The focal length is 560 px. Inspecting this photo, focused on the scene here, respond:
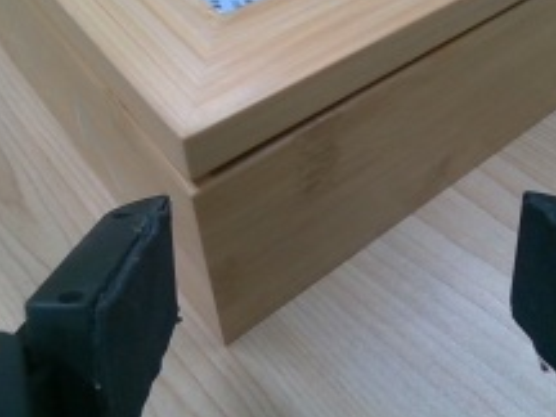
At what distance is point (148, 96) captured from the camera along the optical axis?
98 millimetres

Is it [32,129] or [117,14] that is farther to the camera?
[32,129]

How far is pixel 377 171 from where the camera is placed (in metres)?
0.148

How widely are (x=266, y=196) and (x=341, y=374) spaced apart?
66 mm

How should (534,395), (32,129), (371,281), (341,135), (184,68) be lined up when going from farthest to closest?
(32,129) → (371,281) → (534,395) → (341,135) → (184,68)

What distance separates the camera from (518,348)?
0.163m

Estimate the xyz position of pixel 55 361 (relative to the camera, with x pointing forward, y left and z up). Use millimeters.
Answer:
(66, 26, -18)

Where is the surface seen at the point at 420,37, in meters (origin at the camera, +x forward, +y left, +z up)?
(0.115, -0.030, 0.036)

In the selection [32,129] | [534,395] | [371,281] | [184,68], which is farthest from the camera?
[32,129]

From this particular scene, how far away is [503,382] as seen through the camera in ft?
0.516

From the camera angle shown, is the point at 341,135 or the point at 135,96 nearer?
the point at 135,96

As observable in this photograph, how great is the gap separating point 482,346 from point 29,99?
0.613ft

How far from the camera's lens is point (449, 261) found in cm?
17.9

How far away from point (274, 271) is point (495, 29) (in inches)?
3.27

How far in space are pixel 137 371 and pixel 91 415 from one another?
0.011m

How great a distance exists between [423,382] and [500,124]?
89 millimetres

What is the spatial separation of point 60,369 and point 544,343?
0.234ft

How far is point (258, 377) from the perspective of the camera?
0.159 m

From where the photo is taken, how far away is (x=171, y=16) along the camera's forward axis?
0.109 m

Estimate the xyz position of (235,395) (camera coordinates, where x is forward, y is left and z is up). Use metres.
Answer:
(0.156, 0.012, -0.051)

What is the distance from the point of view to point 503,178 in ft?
0.648

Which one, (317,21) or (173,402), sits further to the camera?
(173,402)

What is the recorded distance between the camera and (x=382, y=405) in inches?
6.07
